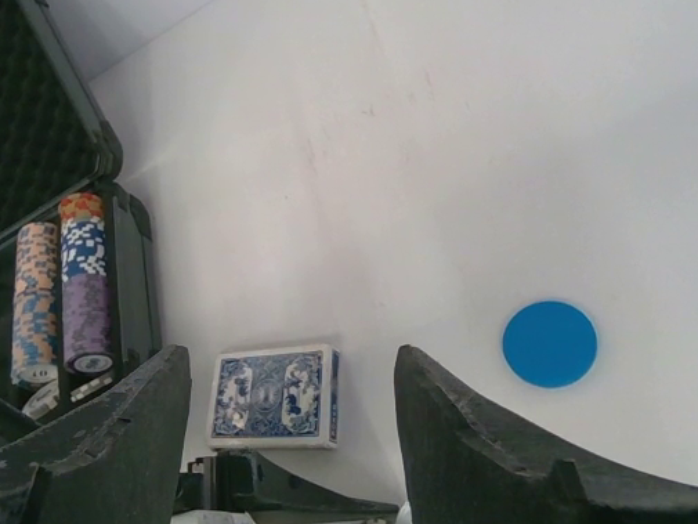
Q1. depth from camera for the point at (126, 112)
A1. approximately 0.626 metres

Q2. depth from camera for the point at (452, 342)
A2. approximately 0.372 metres

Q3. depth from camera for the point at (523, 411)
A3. approximately 0.338 metres

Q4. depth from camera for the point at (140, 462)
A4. approximately 0.096 metres

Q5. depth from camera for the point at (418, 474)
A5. approximately 0.120 metres

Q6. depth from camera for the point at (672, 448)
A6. approximately 0.303 metres

